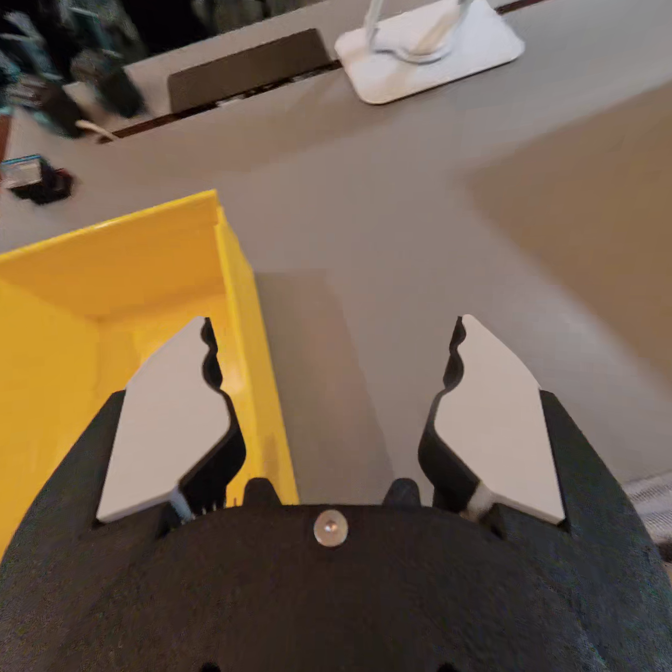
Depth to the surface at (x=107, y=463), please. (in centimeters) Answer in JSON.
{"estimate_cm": 6.4}
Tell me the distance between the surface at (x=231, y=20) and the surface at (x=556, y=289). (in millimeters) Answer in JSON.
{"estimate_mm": 2586}
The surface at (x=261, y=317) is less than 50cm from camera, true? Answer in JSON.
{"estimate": true}
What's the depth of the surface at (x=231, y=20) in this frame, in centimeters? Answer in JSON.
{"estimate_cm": 176.1}
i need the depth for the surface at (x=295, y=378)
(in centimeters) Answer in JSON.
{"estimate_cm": 27.5}
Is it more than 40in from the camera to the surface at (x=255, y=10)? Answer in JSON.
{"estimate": true}
